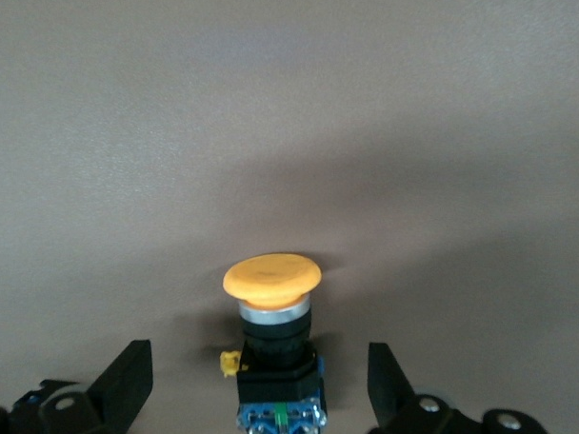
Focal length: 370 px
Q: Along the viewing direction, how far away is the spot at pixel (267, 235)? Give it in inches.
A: 6.4 inches
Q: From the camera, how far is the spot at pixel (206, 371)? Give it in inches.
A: 6.9 inches
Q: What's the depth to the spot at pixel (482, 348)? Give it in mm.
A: 168 millimeters
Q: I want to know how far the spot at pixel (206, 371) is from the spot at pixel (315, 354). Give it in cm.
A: 5.7 centimeters
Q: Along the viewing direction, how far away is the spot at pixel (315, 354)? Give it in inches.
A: 6.1 inches
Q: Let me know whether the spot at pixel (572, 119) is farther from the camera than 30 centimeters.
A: nope
